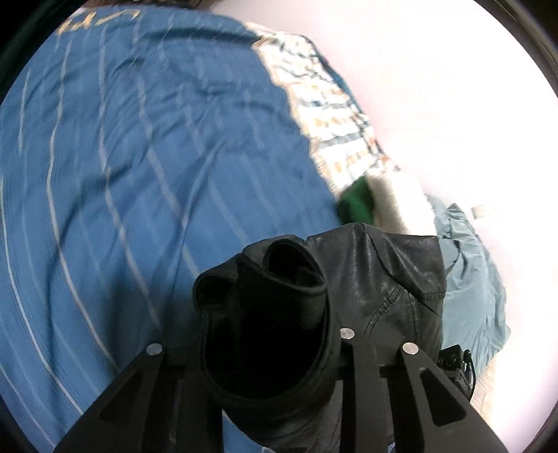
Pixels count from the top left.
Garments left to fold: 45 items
So how far away from us is pixel [206, 150] in this picture? Tell me briefly. 257 mm, roughly.
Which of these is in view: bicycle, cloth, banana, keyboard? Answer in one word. Cloth
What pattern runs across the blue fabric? thin pale stripes
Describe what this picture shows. A black gripper holds a crumpled dark piece of cloth over blue striped fabric, with more fabrics and a pale wall behind it.
Need depth of the blue bed located at [146, 167] from the camera. Answer in a sentence. That's 201 mm.
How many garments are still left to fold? 45 items
